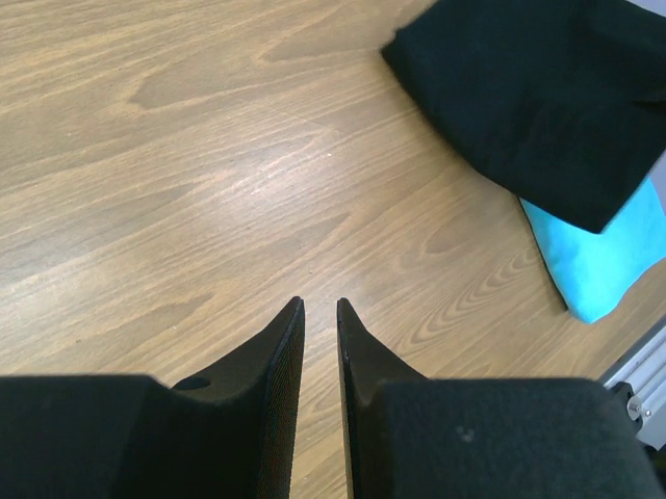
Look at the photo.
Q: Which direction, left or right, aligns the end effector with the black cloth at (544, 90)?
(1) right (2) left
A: (1)
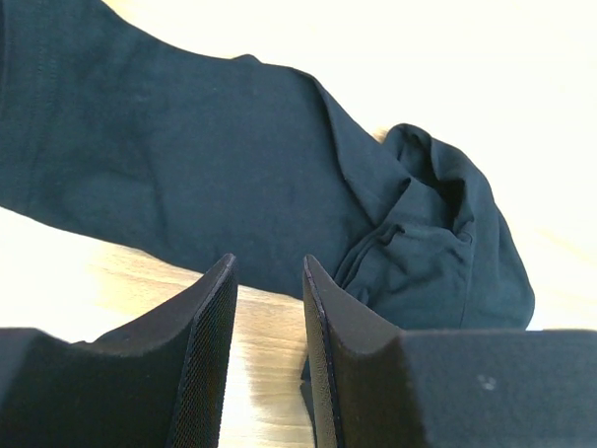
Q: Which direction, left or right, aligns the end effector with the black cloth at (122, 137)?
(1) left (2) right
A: (1)
